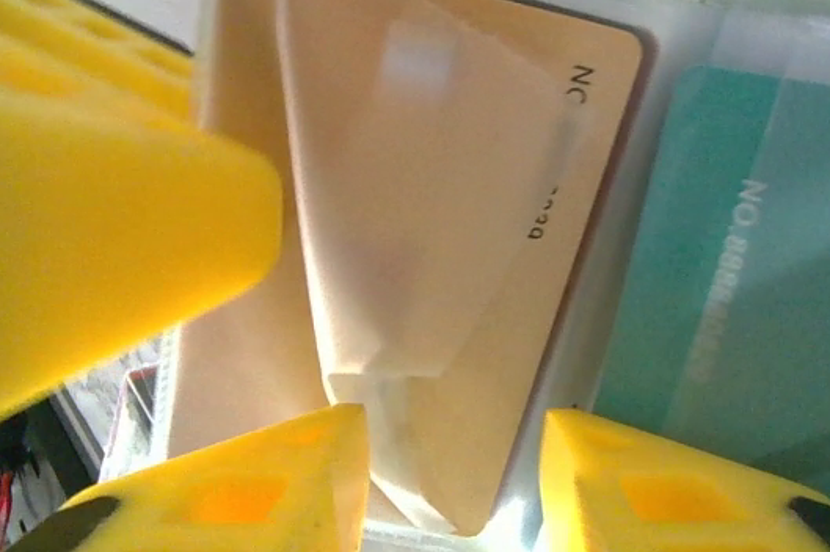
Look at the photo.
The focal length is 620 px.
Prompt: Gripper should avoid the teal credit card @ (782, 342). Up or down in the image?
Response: down

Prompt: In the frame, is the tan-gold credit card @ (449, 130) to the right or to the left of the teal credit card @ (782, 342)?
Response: left

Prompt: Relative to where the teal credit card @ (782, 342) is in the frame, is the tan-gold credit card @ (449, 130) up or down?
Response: up

